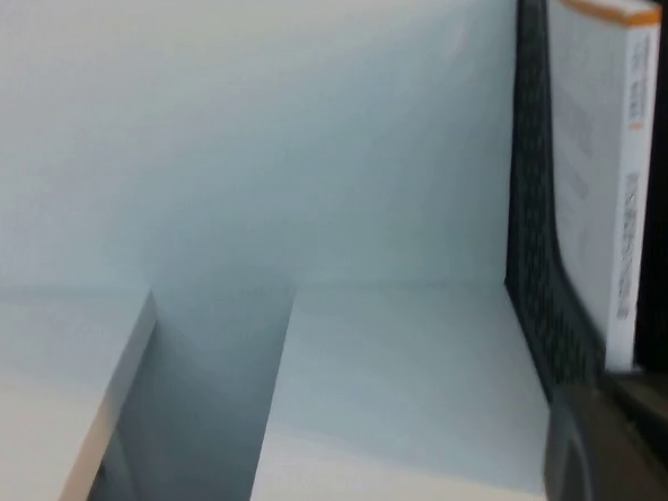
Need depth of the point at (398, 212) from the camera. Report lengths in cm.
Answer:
57.5
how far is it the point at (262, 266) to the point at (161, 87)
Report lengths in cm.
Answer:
17.0
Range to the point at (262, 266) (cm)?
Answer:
59.7
